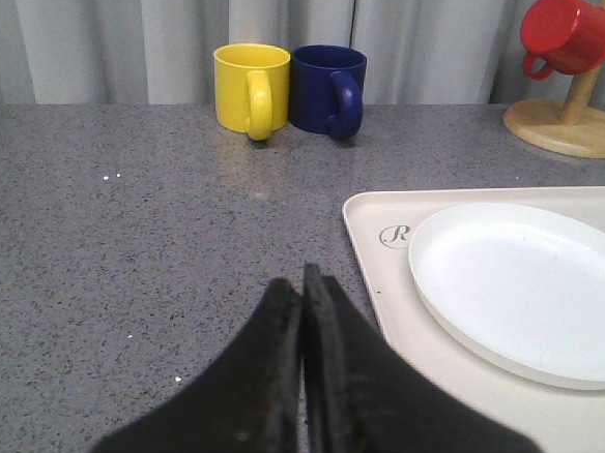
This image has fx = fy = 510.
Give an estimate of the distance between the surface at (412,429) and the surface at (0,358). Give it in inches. About 12.9 inches apart.
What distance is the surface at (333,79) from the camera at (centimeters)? About 54.9 centimeters.
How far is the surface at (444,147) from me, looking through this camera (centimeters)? Roughly 57.8 centimeters from the viewpoint.
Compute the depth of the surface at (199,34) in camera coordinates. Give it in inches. It's about 24.2 inches away.
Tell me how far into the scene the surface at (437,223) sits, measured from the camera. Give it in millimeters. I'd estimate 428 millimeters.
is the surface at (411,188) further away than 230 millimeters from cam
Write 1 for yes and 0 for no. 1
